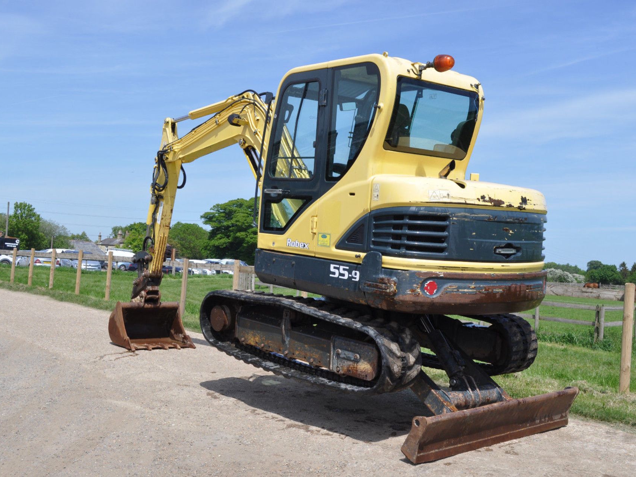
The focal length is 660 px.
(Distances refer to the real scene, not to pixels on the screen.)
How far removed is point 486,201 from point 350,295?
152 centimetres

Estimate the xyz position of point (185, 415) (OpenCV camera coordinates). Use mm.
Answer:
(-1353, 1811, 6722)

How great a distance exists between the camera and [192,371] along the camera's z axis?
903 centimetres

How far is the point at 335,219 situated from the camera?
648 cm

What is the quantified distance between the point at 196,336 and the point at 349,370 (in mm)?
6753

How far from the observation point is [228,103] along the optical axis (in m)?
9.24

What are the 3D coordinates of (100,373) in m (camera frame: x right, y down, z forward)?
(-2.83, 1.75, 8.52)

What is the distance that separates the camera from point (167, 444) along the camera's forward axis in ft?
18.6

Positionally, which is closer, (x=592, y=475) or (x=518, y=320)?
(x=592, y=475)

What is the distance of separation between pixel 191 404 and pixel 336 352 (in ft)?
6.26

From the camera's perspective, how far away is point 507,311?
6293mm

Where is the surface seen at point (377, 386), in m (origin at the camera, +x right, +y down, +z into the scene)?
(0.53, 1.31, 5.83)

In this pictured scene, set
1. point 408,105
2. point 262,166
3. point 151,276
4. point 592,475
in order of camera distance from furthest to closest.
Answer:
point 151,276 > point 262,166 > point 408,105 > point 592,475

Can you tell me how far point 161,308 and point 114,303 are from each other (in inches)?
270

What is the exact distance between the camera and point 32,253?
23.1 metres

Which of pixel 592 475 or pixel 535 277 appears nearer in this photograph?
pixel 592 475

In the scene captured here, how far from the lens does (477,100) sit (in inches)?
276

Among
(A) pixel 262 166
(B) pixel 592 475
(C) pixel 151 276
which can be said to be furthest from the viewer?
(C) pixel 151 276

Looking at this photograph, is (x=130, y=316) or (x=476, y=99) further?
(x=130, y=316)

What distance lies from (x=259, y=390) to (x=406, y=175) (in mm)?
3520

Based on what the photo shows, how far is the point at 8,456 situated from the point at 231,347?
2.91 meters

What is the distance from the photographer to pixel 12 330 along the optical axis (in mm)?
11925

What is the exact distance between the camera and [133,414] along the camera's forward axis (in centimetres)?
662
